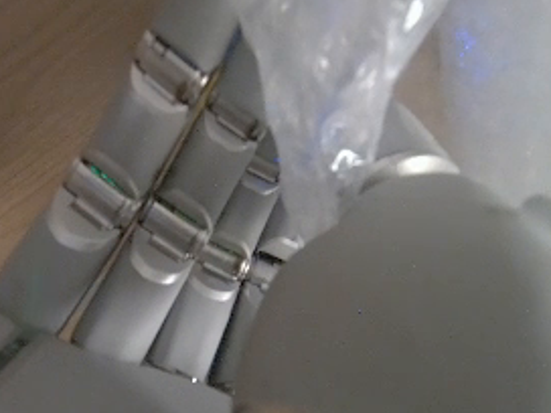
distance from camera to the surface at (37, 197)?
I'd say 26.5 cm.
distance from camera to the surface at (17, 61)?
I'd say 21.5 cm.
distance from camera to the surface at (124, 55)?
I'd say 26.4 cm.
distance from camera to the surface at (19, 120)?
I'd say 23.2 cm.
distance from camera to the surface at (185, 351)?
I'd say 10.3 cm.
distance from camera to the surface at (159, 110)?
I'd say 9.2 cm.
